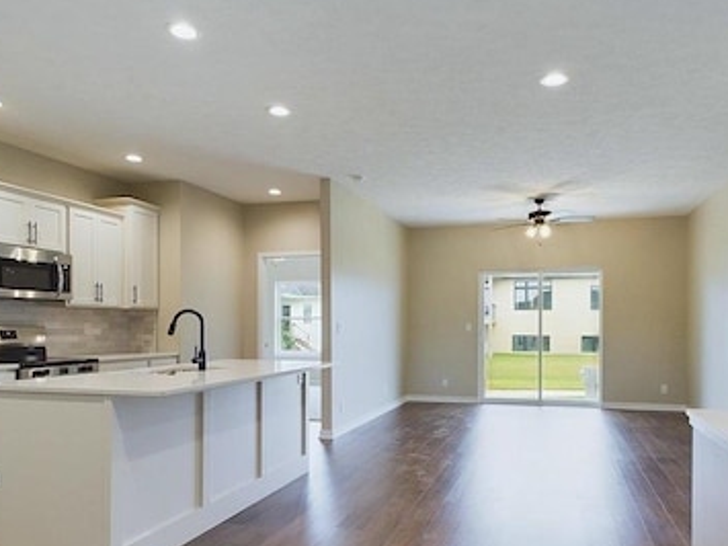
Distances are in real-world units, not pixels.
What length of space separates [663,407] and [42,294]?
7.74 m

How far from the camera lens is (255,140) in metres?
4.91

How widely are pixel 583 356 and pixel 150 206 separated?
20.7ft

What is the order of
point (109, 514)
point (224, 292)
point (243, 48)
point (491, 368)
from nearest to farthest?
point (109, 514) → point (243, 48) → point (224, 292) → point (491, 368)

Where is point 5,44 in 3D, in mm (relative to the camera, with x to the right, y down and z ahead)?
(-1905, -1196, 3313)

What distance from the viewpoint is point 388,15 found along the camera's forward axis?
290 centimetres

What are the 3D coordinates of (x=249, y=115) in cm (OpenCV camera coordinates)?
(-82, -111, 434)

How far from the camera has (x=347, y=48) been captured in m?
3.25

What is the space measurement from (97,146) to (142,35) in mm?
2340

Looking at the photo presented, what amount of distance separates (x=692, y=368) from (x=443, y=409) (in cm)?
345

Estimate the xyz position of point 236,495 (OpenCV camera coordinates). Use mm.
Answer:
(-825, 1469, 3653)

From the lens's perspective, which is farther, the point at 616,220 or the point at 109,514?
the point at 616,220

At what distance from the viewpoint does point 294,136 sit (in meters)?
4.78

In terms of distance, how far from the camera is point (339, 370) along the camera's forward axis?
6323mm

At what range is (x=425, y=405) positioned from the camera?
8380mm

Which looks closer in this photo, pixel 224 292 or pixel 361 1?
pixel 361 1

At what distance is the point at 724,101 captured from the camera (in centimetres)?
384

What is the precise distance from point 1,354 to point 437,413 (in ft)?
16.6

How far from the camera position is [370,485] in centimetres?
424

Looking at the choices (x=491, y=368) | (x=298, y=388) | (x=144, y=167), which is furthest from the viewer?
(x=491, y=368)

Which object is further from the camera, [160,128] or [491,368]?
[491,368]

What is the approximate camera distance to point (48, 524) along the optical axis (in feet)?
9.03

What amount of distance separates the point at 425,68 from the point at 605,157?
8.17ft
